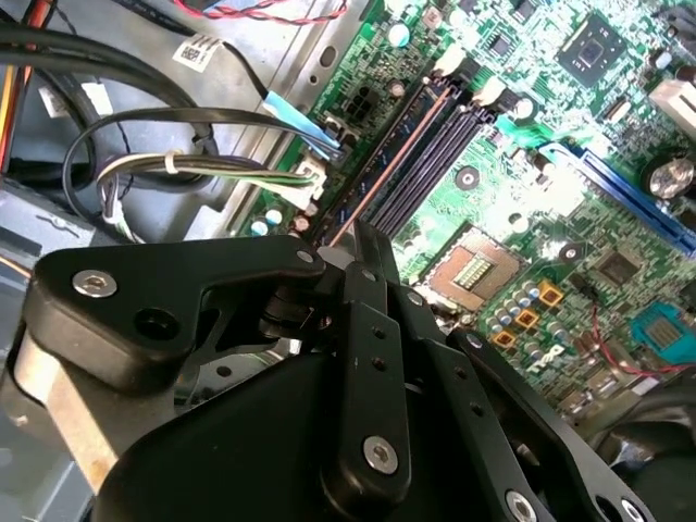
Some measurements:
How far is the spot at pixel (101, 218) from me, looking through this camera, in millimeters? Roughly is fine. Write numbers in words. One hundred seventy-eight millimetres.
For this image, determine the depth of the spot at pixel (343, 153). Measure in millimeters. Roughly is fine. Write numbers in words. One hundred ninety-three millimetres.
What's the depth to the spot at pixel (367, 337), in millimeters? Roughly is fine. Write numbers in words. Eighty-eight millimetres.
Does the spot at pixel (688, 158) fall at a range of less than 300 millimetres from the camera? Yes.
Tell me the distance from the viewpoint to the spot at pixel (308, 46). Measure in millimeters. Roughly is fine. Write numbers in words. One hundred ninety millimetres.
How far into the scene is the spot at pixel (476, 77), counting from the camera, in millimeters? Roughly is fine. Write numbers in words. One hundred eighty-one millimetres.
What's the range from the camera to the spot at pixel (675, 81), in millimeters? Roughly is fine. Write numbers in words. One hundred eighty-two millimetres.
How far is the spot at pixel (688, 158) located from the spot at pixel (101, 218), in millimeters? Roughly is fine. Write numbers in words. Two hundred seventy millimetres.
